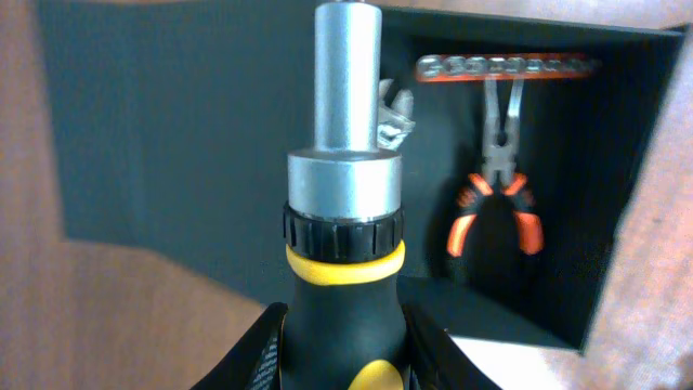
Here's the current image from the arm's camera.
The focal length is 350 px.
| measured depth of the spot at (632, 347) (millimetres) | 313 |
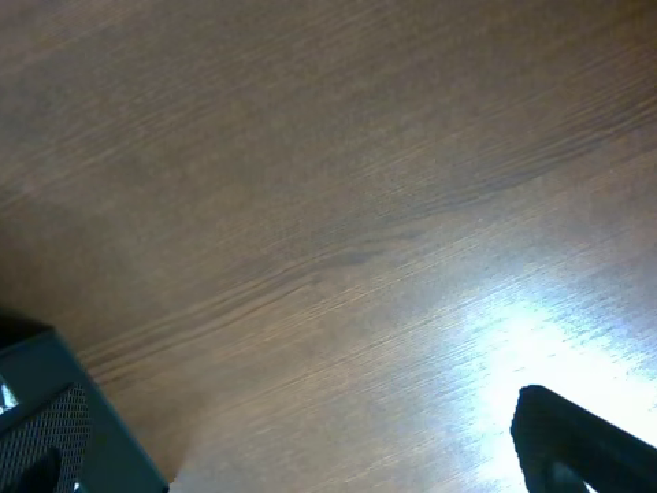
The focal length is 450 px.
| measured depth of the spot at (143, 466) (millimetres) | 382 |
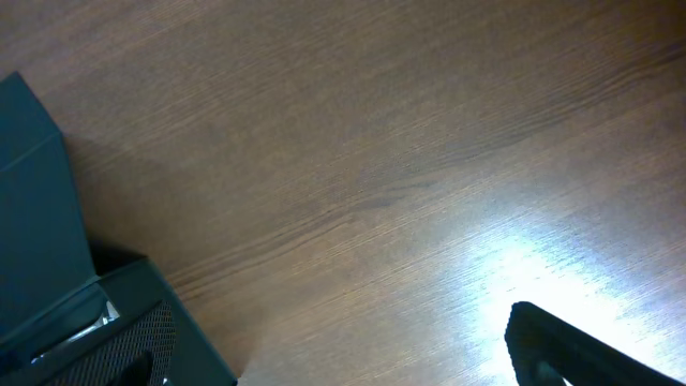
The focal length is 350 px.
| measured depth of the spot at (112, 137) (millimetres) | 381 |
